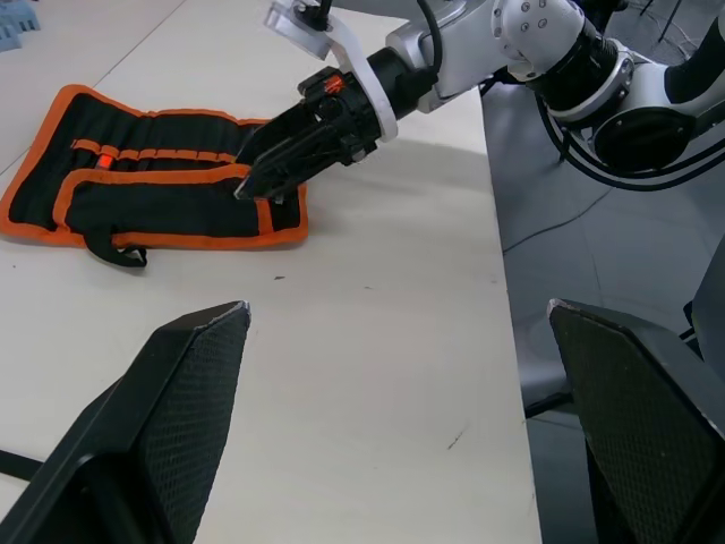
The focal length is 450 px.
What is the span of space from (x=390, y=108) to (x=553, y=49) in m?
0.123

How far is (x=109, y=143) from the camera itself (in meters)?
0.362

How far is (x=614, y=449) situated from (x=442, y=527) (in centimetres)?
16.5

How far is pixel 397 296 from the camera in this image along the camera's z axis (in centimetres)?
30.8

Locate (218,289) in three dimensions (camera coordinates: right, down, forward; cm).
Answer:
(-9.4, 1.2, 29.3)

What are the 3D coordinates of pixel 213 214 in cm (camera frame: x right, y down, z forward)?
(-10.8, -4.1, 32.5)

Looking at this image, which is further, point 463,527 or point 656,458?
point 463,527

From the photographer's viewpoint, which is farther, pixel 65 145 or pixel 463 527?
pixel 65 145

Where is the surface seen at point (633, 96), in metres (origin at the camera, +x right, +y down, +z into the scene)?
(0.200, -0.127, 0.323)

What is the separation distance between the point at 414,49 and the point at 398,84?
25mm

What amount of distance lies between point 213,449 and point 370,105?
0.248m

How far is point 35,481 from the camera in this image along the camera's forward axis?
0.055m

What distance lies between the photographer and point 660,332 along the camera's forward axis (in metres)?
0.073

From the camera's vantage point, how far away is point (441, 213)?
0.370 m

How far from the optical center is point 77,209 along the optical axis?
1.006ft

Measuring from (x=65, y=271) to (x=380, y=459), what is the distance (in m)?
0.229

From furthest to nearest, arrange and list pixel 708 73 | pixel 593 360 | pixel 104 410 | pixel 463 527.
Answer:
1. pixel 708 73
2. pixel 463 527
3. pixel 593 360
4. pixel 104 410

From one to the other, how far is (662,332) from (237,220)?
293 mm

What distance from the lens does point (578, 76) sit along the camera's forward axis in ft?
1.046

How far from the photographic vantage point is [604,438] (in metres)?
0.079

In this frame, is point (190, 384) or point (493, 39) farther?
point (493, 39)

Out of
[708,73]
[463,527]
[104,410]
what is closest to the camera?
[104,410]

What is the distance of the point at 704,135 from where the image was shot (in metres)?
0.358
